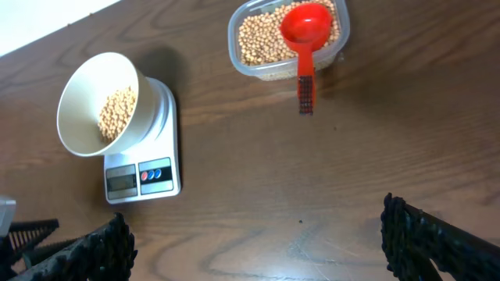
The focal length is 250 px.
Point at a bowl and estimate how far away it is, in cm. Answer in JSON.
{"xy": [106, 74], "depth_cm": 43.8}
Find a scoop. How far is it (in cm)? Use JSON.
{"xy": [306, 23], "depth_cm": 34.4}
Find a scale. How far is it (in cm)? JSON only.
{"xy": [141, 168], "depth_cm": 43.0}
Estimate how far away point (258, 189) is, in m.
0.37
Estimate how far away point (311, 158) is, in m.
0.36
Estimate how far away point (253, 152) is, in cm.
38.9
